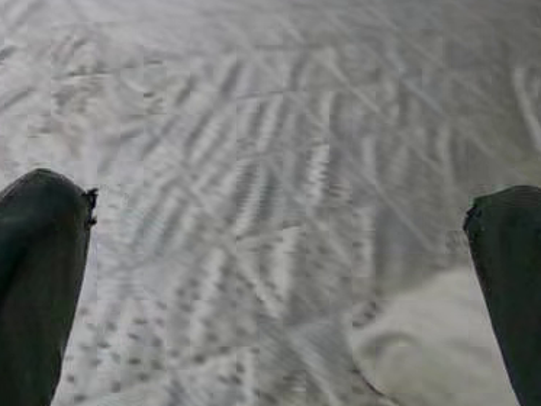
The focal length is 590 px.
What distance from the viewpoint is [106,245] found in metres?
0.52

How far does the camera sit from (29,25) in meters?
0.73

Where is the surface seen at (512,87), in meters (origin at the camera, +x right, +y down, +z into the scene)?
(0.359, -0.172, 0.892)

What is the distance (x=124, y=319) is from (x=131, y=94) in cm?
30.4

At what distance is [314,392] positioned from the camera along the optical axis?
0.47 metres

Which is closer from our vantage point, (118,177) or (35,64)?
(118,177)

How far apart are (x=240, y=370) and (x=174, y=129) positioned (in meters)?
0.29

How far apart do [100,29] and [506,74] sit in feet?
1.99

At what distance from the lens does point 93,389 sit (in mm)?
430

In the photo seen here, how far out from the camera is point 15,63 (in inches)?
26.53

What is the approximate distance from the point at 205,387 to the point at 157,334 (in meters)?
0.06

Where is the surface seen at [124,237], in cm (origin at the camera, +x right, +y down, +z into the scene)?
(-13.5, 3.1, 53.3)

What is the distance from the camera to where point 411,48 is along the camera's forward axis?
907mm

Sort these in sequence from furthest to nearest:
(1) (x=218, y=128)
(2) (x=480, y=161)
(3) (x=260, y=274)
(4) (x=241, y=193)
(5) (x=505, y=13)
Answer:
(5) (x=505, y=13)
(2) (x=480, y=161)
(1) (x=218, y=128)
(4) (x=241, y=193)
(3) (x=260, y=274)

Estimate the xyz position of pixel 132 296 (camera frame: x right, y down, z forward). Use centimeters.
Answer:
(-11.6, 7.9, 49.2)

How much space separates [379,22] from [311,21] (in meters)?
0.12

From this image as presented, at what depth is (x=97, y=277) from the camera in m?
0.50

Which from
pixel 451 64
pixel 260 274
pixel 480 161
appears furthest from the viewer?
pixel 451 64

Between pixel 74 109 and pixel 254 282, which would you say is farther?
pixel 74 109

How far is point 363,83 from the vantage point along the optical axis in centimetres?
80.7

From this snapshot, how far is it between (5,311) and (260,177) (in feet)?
1.86

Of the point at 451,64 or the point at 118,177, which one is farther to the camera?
the point at 451,64

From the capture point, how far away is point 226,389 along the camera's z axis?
45.5 cm
